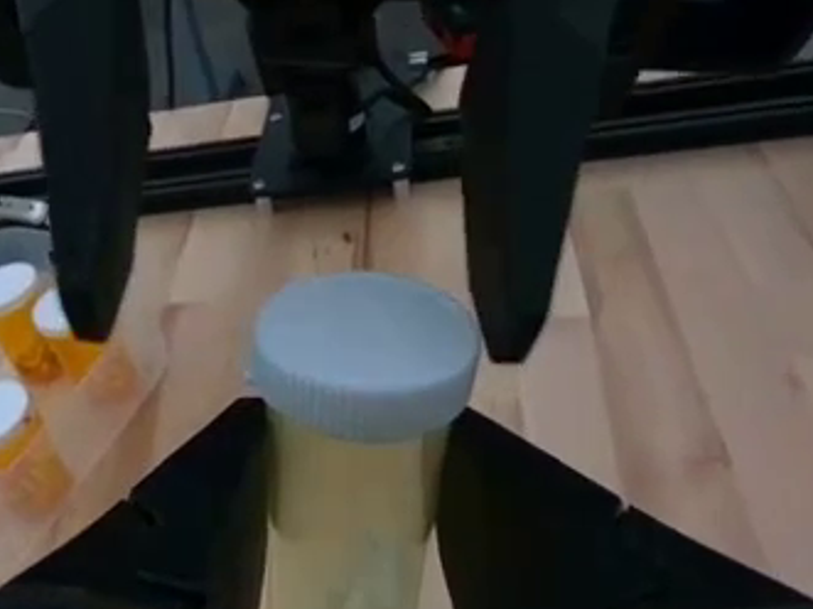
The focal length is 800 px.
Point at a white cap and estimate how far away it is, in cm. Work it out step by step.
Position in the image: (364, 337)
Endpoints: (254, 357), (477, 357)
Span in pixels = 477 - 254 = 223 px
Real span: about 2.5 cm
Distance = focal length * real span / span in pixels = 800 * 2.5 / 223 = 9.0 cm
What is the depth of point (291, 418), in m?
0.091
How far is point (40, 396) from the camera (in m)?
0.511
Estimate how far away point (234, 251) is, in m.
0.599
